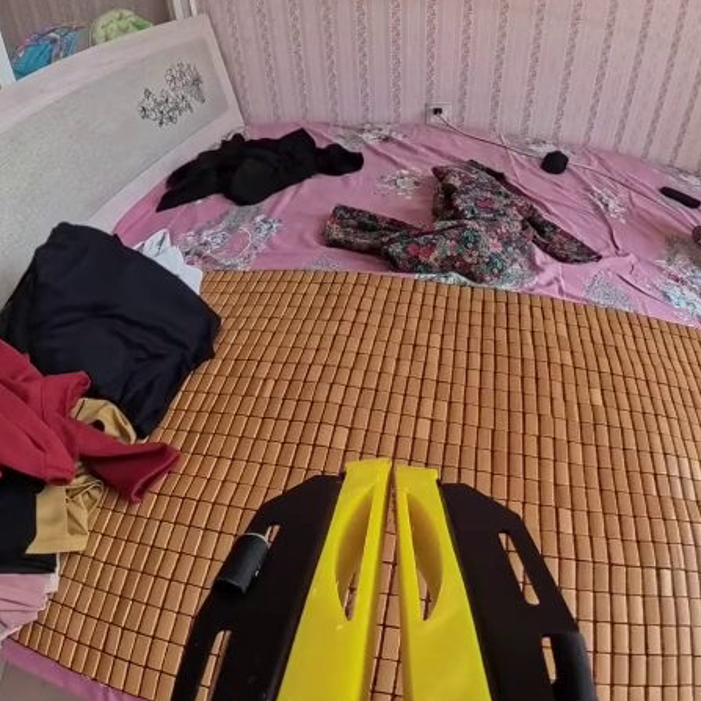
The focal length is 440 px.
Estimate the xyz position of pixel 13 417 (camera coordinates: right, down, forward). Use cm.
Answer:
(-50.5, 6.8, 55.6)

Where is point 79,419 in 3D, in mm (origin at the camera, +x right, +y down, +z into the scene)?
(-489, 98, 715)

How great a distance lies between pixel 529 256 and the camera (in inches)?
41.86

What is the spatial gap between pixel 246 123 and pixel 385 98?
673 millimetres

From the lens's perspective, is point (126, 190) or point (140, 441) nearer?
point (140, 441)

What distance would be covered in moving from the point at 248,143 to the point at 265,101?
531mm

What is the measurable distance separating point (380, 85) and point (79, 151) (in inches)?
50.19

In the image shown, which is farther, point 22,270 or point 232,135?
point 232,135

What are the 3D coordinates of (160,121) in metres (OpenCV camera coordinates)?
(-0.702, -0.877, 1.506)

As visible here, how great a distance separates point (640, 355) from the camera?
31.89 inches

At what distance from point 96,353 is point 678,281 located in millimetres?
1383

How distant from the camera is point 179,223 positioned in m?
1.37

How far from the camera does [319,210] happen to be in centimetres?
132.2

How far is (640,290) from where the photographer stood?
0.98 metres

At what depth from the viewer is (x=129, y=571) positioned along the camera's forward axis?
57.1 cm

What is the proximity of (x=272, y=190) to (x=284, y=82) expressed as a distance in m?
0.87

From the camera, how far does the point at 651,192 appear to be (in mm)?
1434

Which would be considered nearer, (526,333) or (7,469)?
(7,469)

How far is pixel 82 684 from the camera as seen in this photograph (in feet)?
1.50

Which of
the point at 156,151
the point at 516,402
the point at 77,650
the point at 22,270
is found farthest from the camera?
the point at 156,151

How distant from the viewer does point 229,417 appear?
768 millimetres

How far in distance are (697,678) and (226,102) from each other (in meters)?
2.45

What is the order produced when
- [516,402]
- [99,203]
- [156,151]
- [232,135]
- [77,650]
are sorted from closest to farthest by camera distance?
[77,650] → [516,402] → [99,203] → [156,151] → [232,135]
